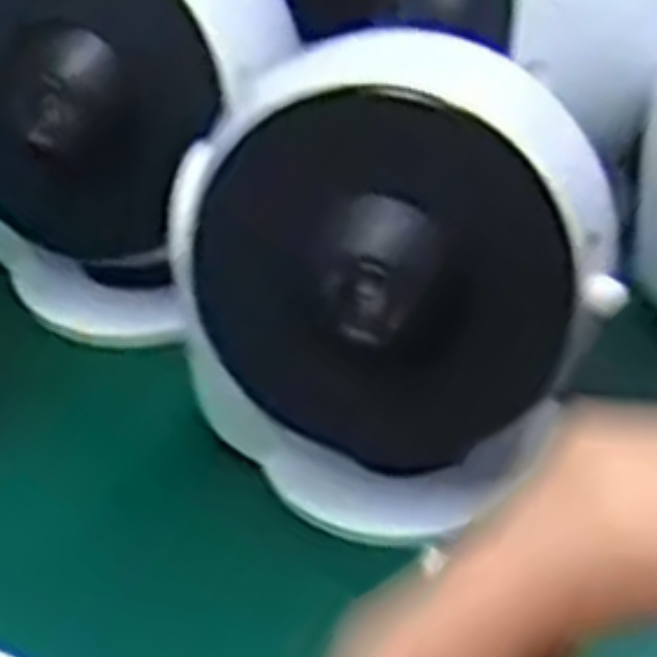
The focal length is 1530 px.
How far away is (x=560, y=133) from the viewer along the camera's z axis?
0.378 metres

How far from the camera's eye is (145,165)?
43.9 centimetres

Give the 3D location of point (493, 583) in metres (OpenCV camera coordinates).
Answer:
(0.021, 0.033, 0.198)

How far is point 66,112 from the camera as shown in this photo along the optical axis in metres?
0.440

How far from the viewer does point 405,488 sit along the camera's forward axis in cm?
40.4

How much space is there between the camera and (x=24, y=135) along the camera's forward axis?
0.447 metres

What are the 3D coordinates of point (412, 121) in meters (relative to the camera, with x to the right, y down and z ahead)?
(0.020, -0.048, 0.356)

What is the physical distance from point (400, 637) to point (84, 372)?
0.295 m

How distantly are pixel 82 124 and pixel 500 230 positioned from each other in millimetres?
140

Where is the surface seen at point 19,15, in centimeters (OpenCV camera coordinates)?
(-8.6, -8.7, 43.6)

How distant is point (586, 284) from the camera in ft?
1.197

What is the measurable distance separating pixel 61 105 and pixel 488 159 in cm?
14.2

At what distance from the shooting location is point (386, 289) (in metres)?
0.363

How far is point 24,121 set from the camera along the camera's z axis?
44.5 cm

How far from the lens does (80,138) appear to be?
0.442 meters

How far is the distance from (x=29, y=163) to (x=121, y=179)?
0.029m
